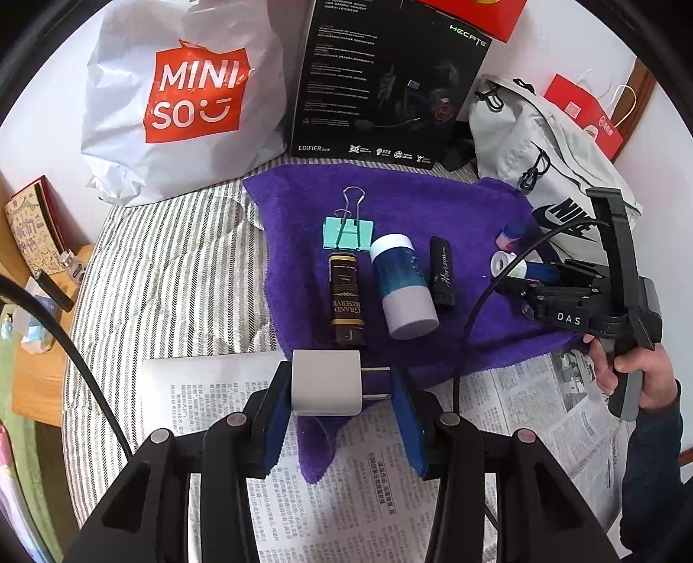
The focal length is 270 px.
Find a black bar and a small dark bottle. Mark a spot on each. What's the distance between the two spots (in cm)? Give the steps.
Black bar: pixel (442, 277), depth ≈ 21.8 cm
Small dark bottle: pixel (345, 299), depth ≈ 19.1 cm
Difference in the image plane ≈ 8.7 cm
Depth difference = 21.8 - 19.1 = 2.7 cm
Straight-line distance = sqrt(difference in the image plane^2 + depth difference^2) = sqrt(8.7^2 + 2.7^2) = 9.1 cm
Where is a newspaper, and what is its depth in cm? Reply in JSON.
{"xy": [373, 490], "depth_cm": 14.0}
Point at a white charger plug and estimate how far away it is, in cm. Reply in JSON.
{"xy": [327, 381], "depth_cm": 10.2}
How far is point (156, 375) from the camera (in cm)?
14.7
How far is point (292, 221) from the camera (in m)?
0.201
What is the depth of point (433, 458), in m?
0.063
